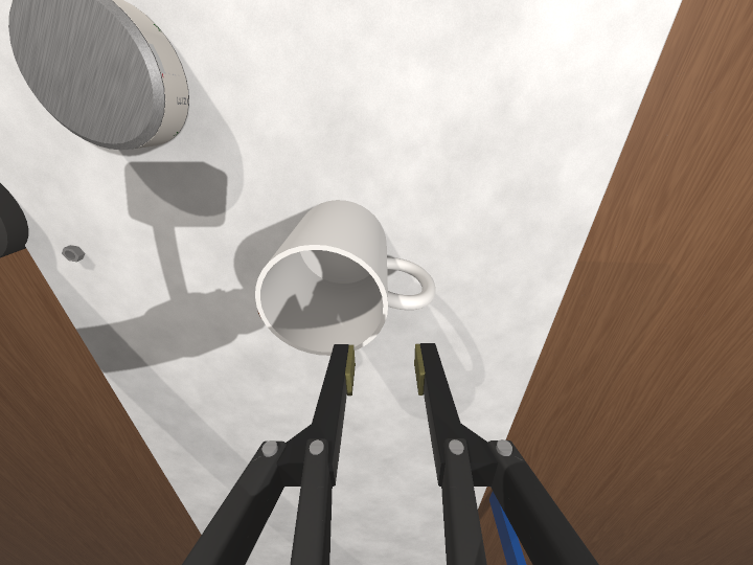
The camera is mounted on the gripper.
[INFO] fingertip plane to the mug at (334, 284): 13.0 centimeters
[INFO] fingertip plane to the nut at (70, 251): 13.6 centimeters
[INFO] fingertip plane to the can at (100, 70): 9.9 centimeters
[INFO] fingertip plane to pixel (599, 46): 13.1 centimeters
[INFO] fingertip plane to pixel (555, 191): 13.3 centimeters
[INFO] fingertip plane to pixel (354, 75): 13.2 centimeters
